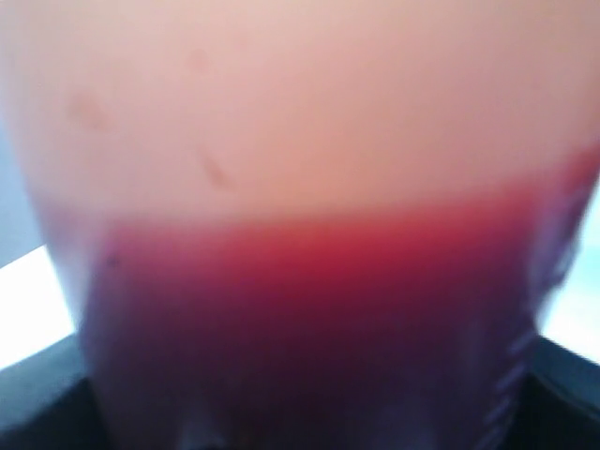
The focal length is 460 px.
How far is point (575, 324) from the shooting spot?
369mm

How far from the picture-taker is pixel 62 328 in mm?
450

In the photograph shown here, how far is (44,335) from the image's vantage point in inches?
17.47

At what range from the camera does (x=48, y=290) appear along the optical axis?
51.5 cm

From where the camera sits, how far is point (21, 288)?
1.727 feet

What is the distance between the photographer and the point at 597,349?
0.34 meters

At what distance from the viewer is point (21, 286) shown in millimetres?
528
